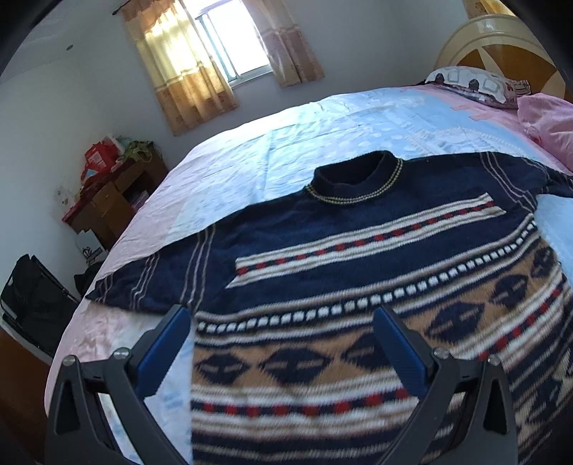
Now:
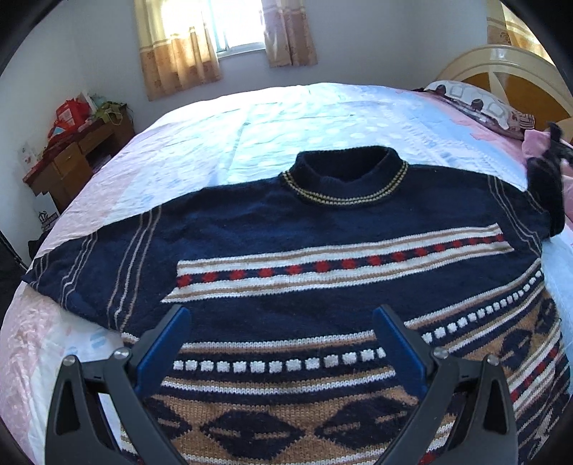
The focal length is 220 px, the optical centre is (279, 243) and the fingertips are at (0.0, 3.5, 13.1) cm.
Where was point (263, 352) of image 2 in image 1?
[302, 306]
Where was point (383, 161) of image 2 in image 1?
[381, 162]
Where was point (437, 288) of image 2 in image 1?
[430, 249]
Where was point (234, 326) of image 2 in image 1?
[280, 292]
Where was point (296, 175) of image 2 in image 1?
[316, 186]
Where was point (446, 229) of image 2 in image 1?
[438, 205]
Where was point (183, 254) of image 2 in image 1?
[239, 253]
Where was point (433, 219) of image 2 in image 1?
[427, 200]
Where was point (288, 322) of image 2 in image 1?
[318, 284]
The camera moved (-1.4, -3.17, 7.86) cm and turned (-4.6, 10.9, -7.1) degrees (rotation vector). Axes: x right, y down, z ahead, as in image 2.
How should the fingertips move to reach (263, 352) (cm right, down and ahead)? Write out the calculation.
Match in image 1: (302, 306)
Lens distortion: too large to triangulate
Depth: about 14.3 cm
Right of the camera: about -1.1 cm
Down from the camera: about 7.8 cm
From the fingertips = (right, down, depth) - fingertips = (-1.1, 7.8, 14.3) - (0.0, 3.5, 13.1) = (-1.1, 4.3, 1.2) cm
Would the fingertips close on that exact spot? no
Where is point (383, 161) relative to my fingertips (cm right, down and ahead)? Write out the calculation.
Match in image 1: (381, 162)
Lens distortion: too large to triangulate
Depth: about 24.8 cm
Right of the camera: about 13.5 cm
Down from the camera: about -10.7 cm
From the fingertips = (right, down, depth) - fingertips = (13.5, -10.7, 24.8) - (0.0, 3.5, 13.1) = (13.5, -14.2, 11.7) cm
Would the fingertips close on that exact spot? no
